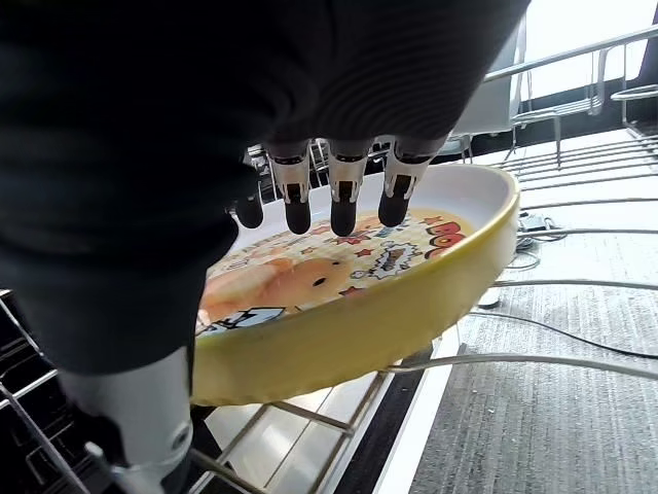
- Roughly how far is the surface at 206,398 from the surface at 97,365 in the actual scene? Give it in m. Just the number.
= 0.049
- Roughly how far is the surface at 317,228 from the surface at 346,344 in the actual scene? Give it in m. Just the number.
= 0.169
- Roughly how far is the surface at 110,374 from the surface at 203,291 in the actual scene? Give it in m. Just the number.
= 0.025
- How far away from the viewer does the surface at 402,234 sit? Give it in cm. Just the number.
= 20.2
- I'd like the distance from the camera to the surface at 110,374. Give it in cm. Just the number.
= 6.9
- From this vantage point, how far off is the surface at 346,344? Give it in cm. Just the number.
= 10.1
